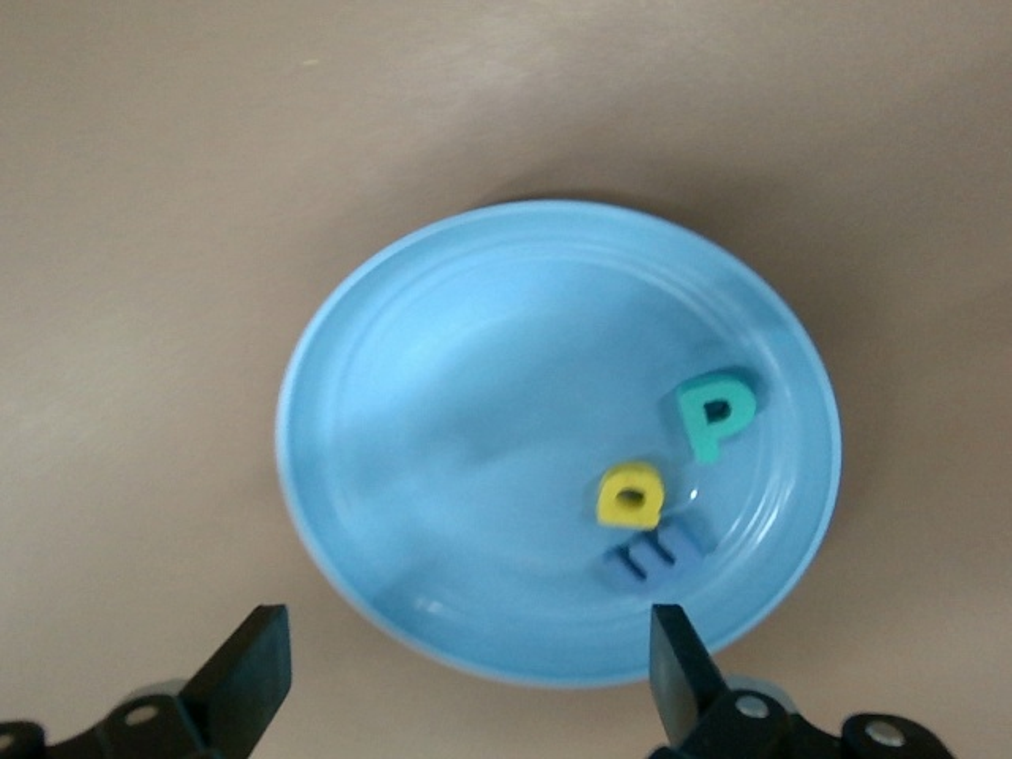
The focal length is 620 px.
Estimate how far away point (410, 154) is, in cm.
19.9
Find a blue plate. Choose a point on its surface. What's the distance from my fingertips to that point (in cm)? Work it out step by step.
Where the fingertips would meet: at (472, 618), depth ≈ 16.4 cm
Blue plate: at (473, 318), depth ≈ 21.7 cm
Ahead = object depth − fingertip depth = 21.7 − 16.4 = 5.3 cm
Right of the fingertips ≈ -0.3 cm
Down from the fingertips ≈ -8.6 cm
Straight-line distance = √(ahead² + right² + down²) = √(5.3² + (-0.3)² + (-8.6)²) = 10.1 cm
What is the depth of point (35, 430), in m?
0.26
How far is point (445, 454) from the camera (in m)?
0.24
